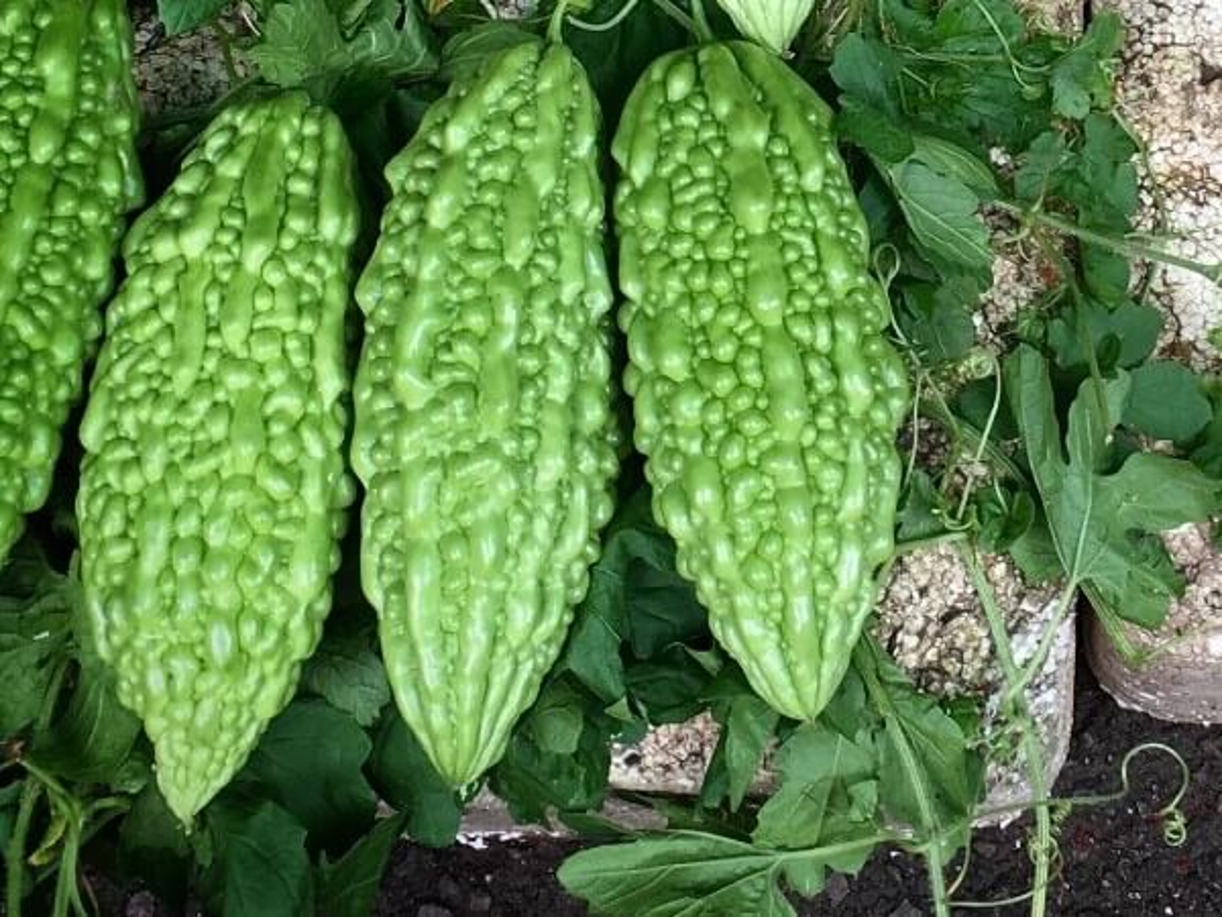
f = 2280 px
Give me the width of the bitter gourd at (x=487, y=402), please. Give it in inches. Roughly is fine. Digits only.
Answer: 3
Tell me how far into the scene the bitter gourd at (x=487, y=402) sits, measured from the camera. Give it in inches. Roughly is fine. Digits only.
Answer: 25
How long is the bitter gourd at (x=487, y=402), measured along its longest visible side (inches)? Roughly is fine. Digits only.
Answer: 8
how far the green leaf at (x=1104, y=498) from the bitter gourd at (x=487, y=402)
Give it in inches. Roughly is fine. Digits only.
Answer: 8
